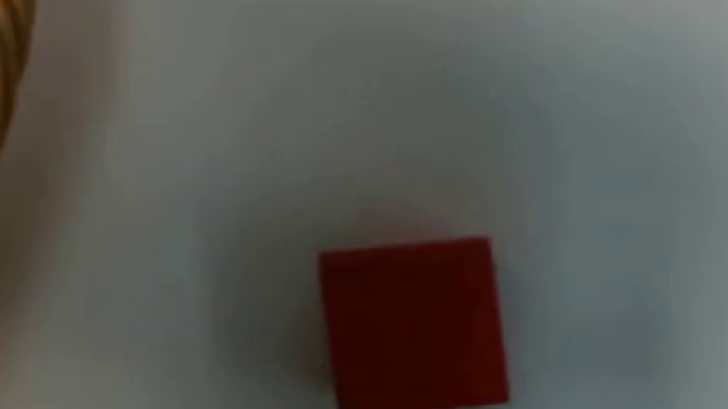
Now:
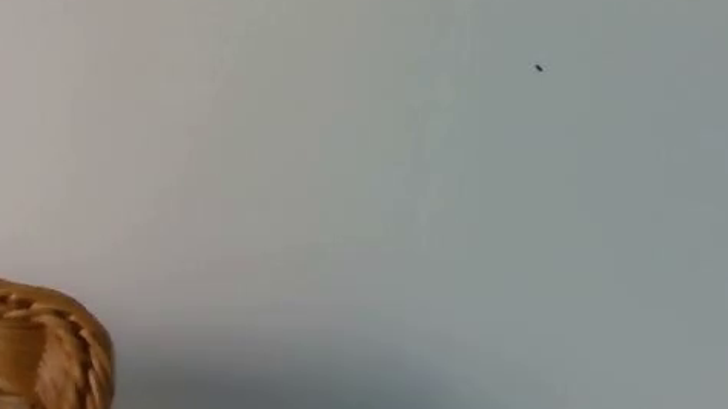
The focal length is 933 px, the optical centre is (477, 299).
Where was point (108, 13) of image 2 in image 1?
out of view
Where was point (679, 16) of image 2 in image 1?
out of view
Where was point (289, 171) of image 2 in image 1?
out of view
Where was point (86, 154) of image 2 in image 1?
out of view
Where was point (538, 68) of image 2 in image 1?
out of view
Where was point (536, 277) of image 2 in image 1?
out of view
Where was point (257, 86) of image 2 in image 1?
out of view
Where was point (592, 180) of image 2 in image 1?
out of view
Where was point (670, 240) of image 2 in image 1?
out of view
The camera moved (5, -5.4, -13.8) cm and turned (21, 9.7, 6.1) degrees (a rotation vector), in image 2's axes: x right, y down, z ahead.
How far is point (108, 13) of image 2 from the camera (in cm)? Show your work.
Match in image 1: out of view, so can't triangulate
Estimated depth ~ 53.1 cm
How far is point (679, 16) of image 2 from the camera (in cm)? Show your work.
Match in image 1: out of view, so can't triangulate
Estimated depth ~ 58.5 cm
